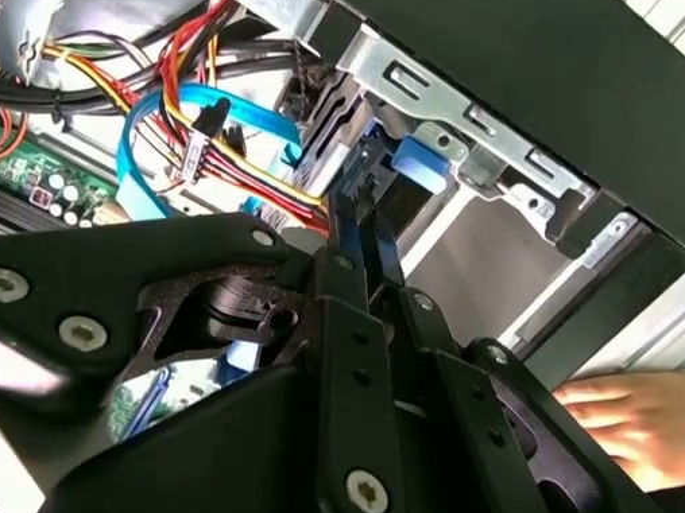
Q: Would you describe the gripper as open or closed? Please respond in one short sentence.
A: The gripper appears to be nearly or fully closed.
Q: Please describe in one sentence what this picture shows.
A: A black mechanical gripper reaches into an open computer case containing bundled coloured wires, a flat blue cable and metal brackets, while part of a person's hand is visible at the lower right.
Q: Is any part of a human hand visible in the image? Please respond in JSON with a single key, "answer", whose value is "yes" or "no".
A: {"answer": "yes"}
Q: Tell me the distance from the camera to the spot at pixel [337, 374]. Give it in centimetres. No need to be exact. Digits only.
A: 8
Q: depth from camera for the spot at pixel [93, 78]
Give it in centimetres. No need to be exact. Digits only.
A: 22
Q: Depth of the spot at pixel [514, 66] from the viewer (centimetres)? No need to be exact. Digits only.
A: 13
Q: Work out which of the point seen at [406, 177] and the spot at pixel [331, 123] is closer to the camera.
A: point seen at [406, 177]
